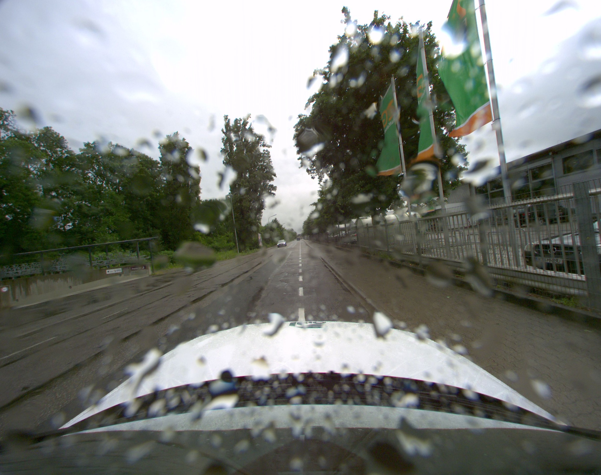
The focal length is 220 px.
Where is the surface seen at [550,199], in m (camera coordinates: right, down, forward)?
(3.61, -0.53, 3.30)

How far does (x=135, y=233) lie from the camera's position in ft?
123

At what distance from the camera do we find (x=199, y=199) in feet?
166

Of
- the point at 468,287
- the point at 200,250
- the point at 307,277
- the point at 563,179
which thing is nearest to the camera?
the point at 468,287

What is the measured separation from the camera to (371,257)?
1102cm

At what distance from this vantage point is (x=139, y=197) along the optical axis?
4394 centimetres

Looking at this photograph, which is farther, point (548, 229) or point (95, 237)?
point (95, 237)

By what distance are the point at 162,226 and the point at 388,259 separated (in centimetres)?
5652

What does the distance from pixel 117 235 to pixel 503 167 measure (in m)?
44.7

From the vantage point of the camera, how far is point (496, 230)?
14.1ft

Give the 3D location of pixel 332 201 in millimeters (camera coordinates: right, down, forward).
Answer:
(2562, -3196, 20892)

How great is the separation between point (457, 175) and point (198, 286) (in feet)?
43.8

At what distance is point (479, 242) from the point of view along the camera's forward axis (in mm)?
4565

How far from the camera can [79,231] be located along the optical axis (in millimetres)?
33122

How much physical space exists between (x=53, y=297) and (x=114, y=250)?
1601cm

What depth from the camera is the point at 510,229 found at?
4.11 meters

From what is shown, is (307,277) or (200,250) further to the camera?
(200,250)

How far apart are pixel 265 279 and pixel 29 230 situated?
32220 mm

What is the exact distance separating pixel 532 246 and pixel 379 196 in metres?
7.69

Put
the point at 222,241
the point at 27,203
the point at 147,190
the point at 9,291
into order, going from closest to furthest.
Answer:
the point at 9,291 < the point at 27,203 < the point at 147,190 < the point at 222,241

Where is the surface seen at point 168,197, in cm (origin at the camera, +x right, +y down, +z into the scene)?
(-2816, -796, 4636)

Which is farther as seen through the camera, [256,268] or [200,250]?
[200,250]

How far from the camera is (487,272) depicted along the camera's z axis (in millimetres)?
4505
